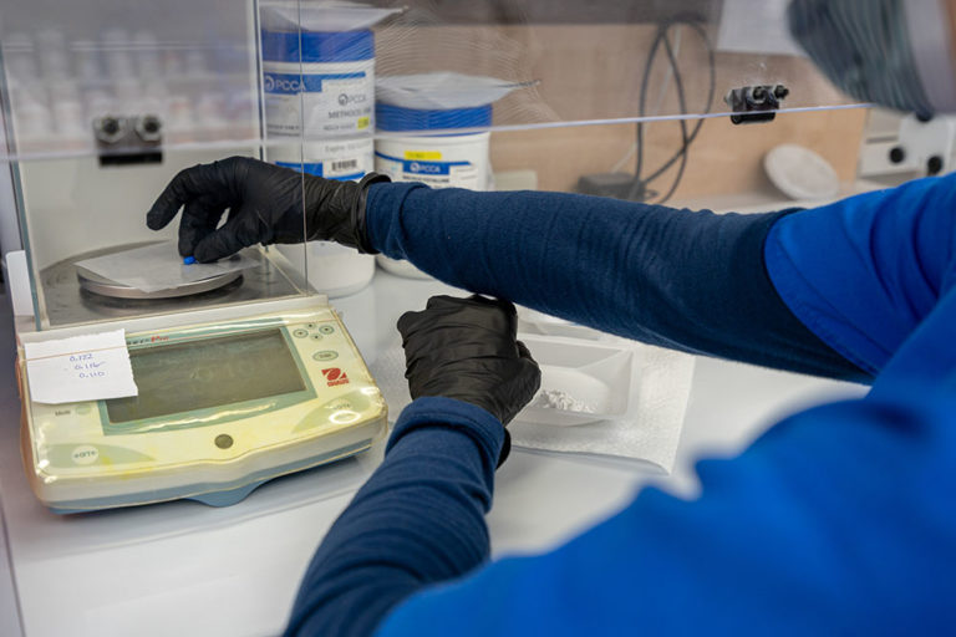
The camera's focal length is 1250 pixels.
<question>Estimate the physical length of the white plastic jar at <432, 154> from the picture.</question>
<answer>16.1 cm</answer>
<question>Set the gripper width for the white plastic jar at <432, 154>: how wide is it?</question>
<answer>11.3 cm</answer>
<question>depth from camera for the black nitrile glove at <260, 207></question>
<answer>96.1 cm</answer>
